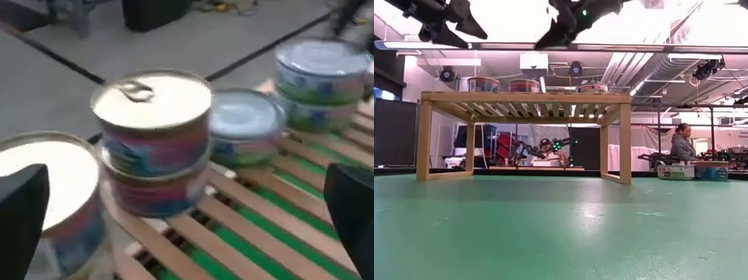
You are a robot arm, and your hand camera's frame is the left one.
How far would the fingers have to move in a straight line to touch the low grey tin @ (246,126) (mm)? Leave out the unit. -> 223
